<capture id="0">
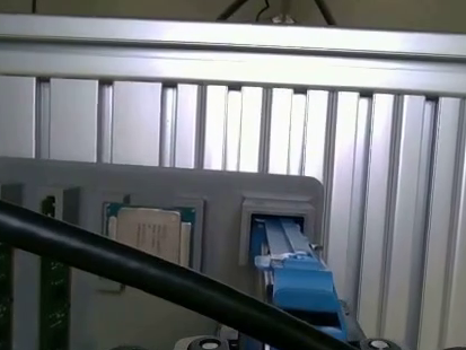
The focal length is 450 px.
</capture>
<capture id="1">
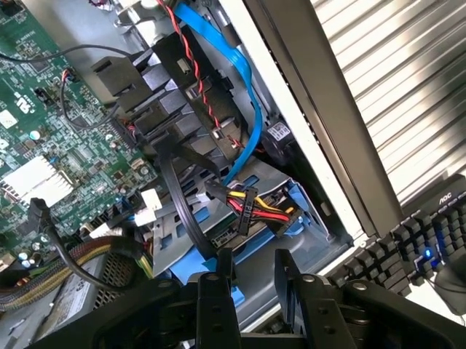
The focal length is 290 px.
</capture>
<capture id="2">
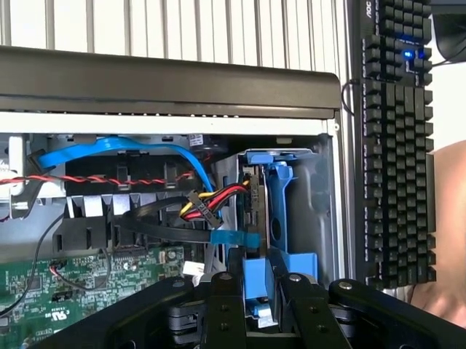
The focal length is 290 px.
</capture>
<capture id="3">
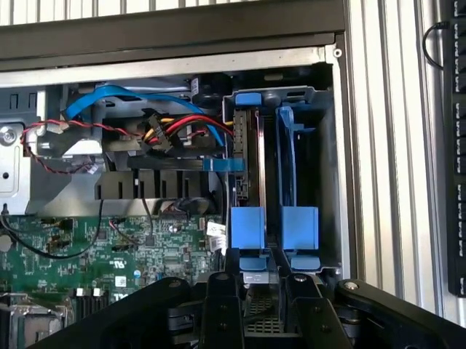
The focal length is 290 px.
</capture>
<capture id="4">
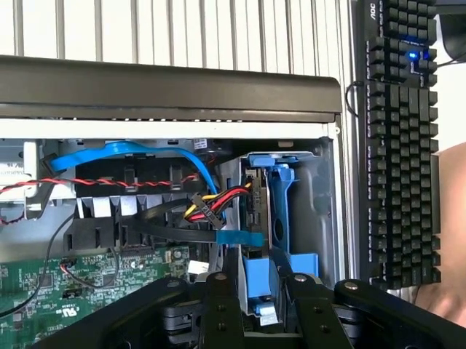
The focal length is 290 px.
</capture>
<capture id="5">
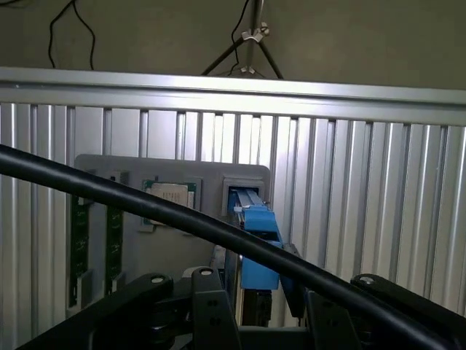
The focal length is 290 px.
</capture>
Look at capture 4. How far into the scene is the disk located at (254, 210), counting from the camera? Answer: 197 mm
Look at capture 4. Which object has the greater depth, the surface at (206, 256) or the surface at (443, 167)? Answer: the surface at (443, 167)
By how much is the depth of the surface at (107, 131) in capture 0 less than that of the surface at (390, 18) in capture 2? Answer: 123 mm
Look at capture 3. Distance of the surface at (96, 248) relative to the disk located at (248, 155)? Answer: 250 mm
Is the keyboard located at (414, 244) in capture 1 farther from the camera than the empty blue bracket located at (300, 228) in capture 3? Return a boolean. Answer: true
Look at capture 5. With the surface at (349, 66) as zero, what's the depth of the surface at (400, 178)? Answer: -866 mm
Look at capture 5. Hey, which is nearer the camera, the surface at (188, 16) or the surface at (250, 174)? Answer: the surface at (250, 174)
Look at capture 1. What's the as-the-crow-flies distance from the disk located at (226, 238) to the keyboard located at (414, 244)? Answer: 350 mm
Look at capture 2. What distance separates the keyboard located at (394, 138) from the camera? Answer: 401 mm
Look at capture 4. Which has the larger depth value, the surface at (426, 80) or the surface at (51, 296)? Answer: the surface at (426, 80)
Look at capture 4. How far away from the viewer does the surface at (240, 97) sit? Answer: 189 mm
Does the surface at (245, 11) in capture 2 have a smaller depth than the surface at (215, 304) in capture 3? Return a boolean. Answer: false
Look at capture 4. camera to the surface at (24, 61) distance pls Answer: 159 mm
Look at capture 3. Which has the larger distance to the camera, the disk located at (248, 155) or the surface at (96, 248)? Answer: the surface at (96, 248)
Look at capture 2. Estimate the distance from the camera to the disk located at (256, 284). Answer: 196 mm
